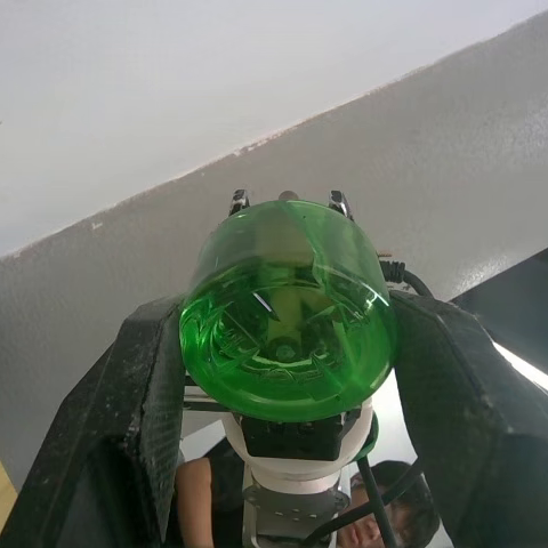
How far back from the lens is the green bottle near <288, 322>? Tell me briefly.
The camera is 9.0 cm from the green bottle near <288, 322>.
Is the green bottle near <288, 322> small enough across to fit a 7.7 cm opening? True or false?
True.
